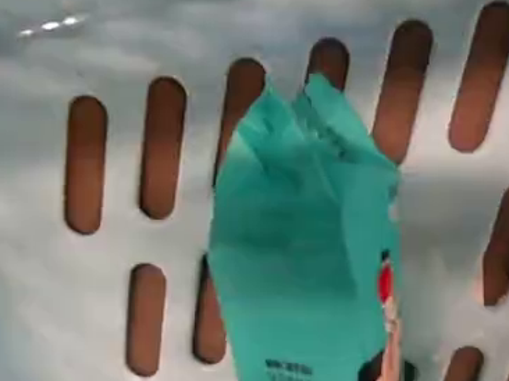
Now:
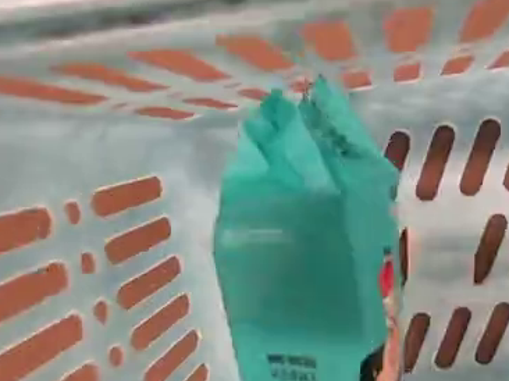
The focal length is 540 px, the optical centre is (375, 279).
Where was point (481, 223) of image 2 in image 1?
[492, 200]
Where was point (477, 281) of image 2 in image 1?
[490, 302]
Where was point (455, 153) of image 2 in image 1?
[436, 72]
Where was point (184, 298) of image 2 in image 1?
out of view
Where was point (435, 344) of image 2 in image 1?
out of view
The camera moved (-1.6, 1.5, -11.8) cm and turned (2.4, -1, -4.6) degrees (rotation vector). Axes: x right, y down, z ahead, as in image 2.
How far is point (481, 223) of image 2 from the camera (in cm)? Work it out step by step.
Same point in image 1: (492, 200)
Lens distortion: small
With the camera's turn undone = (492, 200) rotated by (-2.4, 1, 4.6) degrees = (506, 233)
Parallax in x = 506 - 481 = 25 px
Pixels from centre = 506 - 375 = 131 px
Depth = (focal length * move right - pixels from centre * move ahead) / parallax = (540 * (-1.6) - 131 * (-11.8)) / 25 = (-864 - (-1545.8)) / 25 = 681.8 / 25 = 27.3 cm
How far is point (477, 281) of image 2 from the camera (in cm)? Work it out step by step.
Same point in image 1: (490, 302)
Lens distortion: small
With the camera's turn undone = (490, 302) rotated by (-2.4, 1, 4.6) degrees = (497, 334)
Parallax in y = 334 - 281 = 53 px
Pixels from centre = 334 - 279 = 55 px
Depth = (focal length * move down - pixels from centre * move ahead) / parallax = (540 * 1.5 - 55 * (-11.8)) / 53 = (810 - (-649)) / 53 = 1459 / 53 = 27.5 cm
